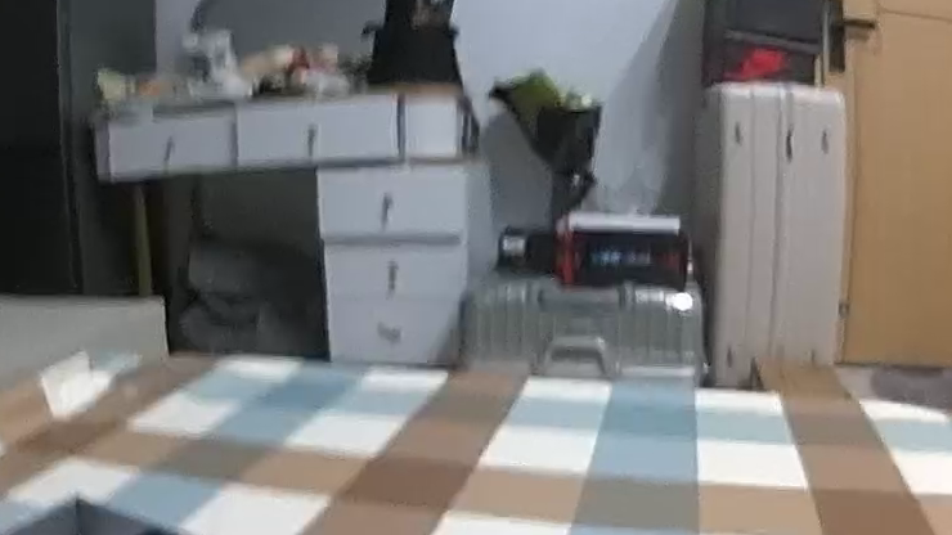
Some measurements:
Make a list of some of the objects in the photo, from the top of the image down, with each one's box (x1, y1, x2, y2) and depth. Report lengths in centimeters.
- silver suitcase: [696, 84, 847, 387], 153.4 cm
- white drawer desk: [96, 89, 495, 365], 172.9 cm
- silver suitcase: [463, 274, 705, 386], 150.3 cm

